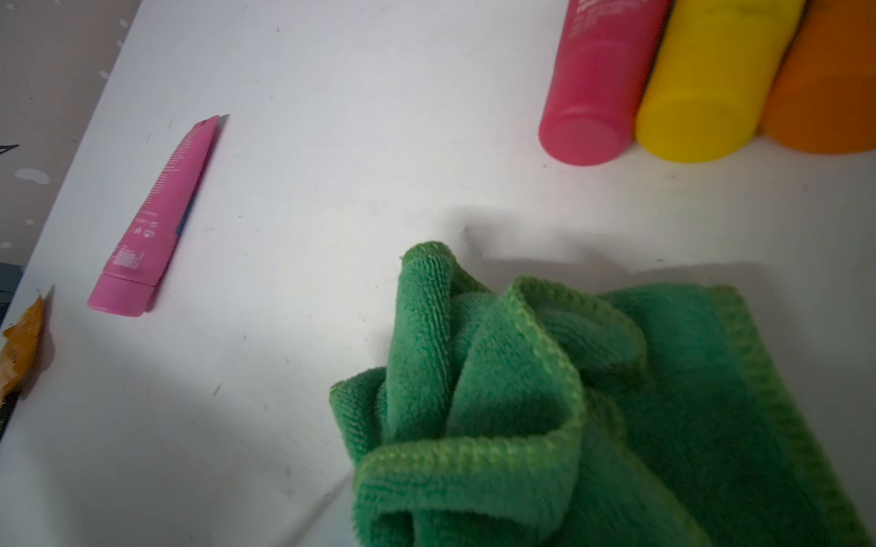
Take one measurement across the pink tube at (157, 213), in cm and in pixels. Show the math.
Actual size ≈ 3.1 cm
Edge pixels: (142, 206), (182, 226)
Apparent size = √((182 - 142)² + (226 - 206)²) = 45 px
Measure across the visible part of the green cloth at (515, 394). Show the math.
Actual size ≈ 10.5 cm
Edge pixels: (330, 394), (788, 394)
Apparent size = 788 - 330 = 458 px
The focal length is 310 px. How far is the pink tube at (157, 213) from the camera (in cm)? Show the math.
Distance = focal length · actual size / apparent size = 310 · 3.1 / 45 = 21.4 cm
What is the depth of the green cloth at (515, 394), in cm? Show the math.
Distance = focal length · actual size / apparent size = 310 · 10.5 / 458 = 7.1 cm
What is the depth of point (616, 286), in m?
0.089
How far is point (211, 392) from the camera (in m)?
0.162
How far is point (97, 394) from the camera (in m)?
0.217
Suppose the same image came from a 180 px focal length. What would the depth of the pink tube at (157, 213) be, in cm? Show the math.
Distance = focal length · actual size / apparent size = 180 · 3.1 / 45 = 12.4 cm
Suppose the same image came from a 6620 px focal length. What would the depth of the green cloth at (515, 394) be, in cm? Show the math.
Distance = focal length · actual size / apparent size = 6620 · 10.5 / 458 = 151.8 cm
